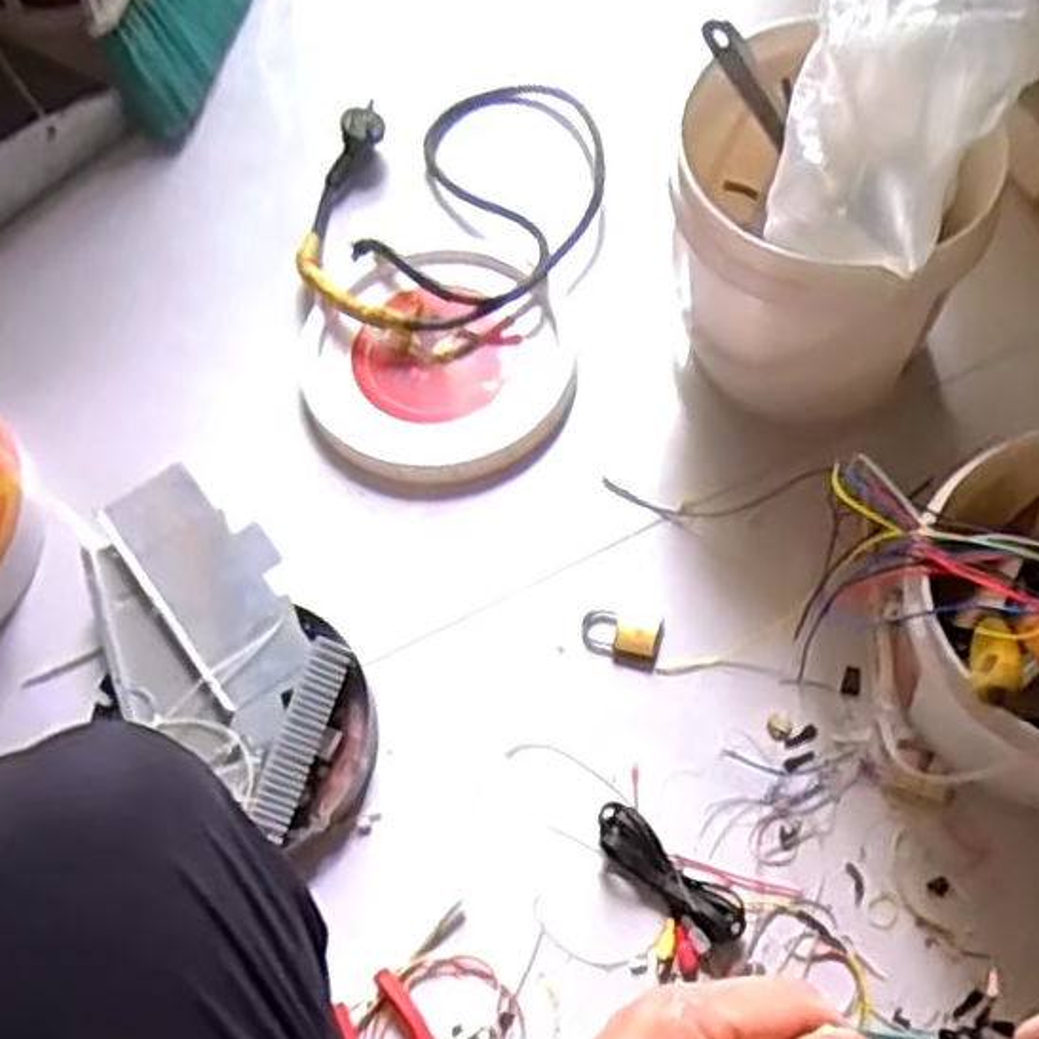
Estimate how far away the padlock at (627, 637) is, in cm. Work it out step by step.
Endpoints: (580, 633), (661, 647)
Real size ≈ 6.1 cm
Apparent size = sqrt((661 - 580)^2 + (647 - 633)^2) = 82 px
Focal length ≈ 1170 px
Distance from the camera = focal length * real size / apparent size = 1170 * 6.1 / 82 = 87.0 cm
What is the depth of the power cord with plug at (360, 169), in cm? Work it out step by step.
Endpoints: (315, 211), (598, 211)
Real size ≈ 24.3 cm
Apparent size = 598 - 315 = 283 px
Distance from the camera = focal length * real size / apparent size = 1170 * 24.3 / 283 = 100.5 cm
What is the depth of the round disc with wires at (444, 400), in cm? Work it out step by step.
Endpoints: (298, 392), (575, 392)
Real size ≈ 22.8 cm
Apparent size = 575 - 298 = 277 px
Distance from the camera = focal length * real size / apparent size = 1170 * 22.8 / 277 = 96.3 cm
